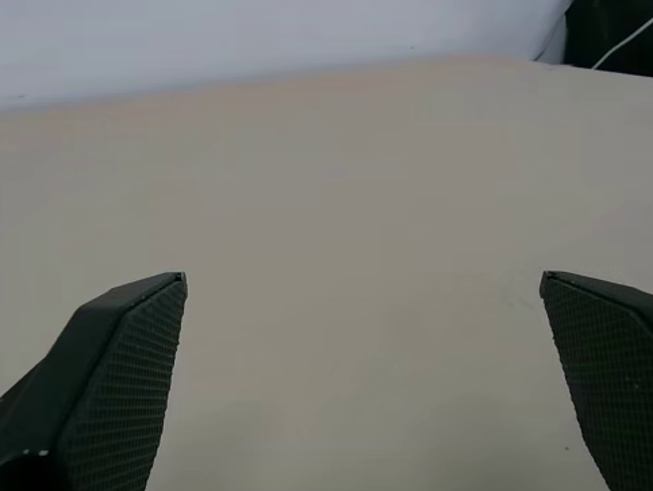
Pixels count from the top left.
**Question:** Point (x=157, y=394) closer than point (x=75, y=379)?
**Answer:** No

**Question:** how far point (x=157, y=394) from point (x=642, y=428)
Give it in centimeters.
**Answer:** 7.2cm

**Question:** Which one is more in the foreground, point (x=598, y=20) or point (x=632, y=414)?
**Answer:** Point (x=632, y=414)

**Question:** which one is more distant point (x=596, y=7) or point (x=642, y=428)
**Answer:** Point (x=596, y=7)

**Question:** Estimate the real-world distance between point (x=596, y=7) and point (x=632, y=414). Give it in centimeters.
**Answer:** 106.9cm

